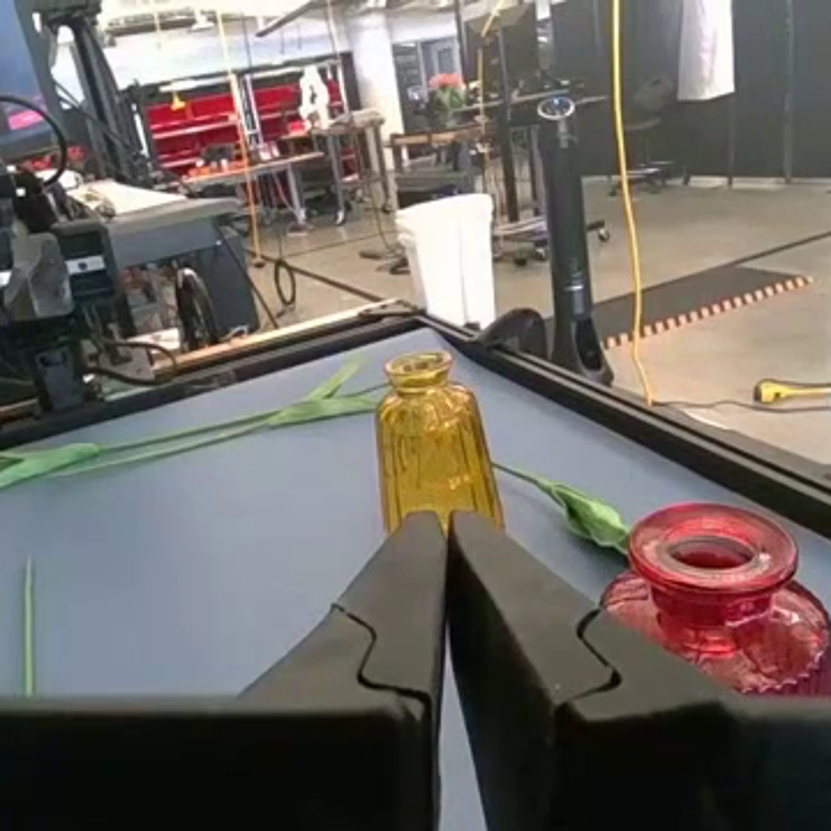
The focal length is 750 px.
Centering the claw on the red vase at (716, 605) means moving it 7 centimeters right and 4 centimeters down.
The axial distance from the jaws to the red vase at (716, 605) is 5 centimeters.
